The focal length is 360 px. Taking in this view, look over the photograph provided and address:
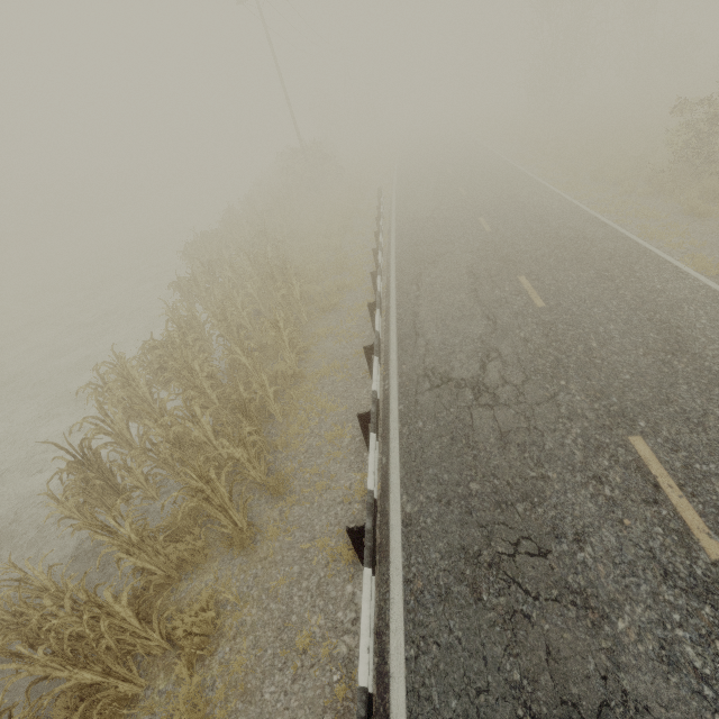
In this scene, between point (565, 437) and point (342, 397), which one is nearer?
point (565, 437)

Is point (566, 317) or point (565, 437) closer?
point (565, 437)

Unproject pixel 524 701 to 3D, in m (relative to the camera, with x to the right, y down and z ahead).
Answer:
(1.59, 3.30, 3.47)

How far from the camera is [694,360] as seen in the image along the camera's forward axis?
250 inches

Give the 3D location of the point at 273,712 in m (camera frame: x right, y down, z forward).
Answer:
(-0.95, 3.93, 3.99)

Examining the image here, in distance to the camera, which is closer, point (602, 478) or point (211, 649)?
point (211, 649)

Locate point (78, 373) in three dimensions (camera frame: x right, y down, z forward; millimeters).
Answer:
(-10091, 504, 12891)

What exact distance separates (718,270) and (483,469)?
8.09 m

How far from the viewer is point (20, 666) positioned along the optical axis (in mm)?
4090

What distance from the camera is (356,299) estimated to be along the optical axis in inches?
468

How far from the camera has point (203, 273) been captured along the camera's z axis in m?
13.6

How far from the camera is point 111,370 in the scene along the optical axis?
8.69 m

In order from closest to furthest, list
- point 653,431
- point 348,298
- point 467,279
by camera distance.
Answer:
1. point 653,431
2. point 467,279
3. point 348,298

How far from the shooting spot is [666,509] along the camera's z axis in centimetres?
449

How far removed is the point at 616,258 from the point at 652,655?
9.42m

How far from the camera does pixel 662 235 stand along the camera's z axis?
10406 millimetres

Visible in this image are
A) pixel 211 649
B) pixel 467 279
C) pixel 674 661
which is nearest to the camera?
pixel 674 661

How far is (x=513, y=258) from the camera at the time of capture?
36.2 ft

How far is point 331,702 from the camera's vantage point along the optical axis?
3943mm

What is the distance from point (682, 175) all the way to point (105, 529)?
19.5m
